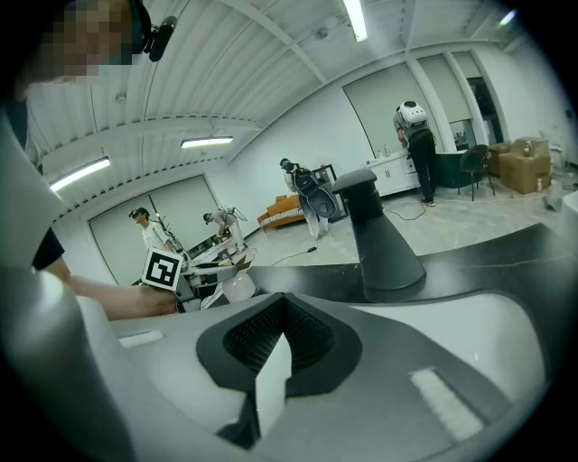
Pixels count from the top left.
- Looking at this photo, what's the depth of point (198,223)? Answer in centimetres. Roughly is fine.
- Point (198,223) appears at a camera distance of 358 cm.
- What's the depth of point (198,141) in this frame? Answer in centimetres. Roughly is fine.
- From the viewpoint of this photo, point (198,141) is 200 cm away.
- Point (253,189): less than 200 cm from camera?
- Nope.
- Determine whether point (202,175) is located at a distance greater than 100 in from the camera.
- Yep.
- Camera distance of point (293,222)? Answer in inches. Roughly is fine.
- The distance between the lens and point (293,222) is 146 in.
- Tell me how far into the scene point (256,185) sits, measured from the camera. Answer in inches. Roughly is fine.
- The range from the camera to point (256,185) is 165 in.
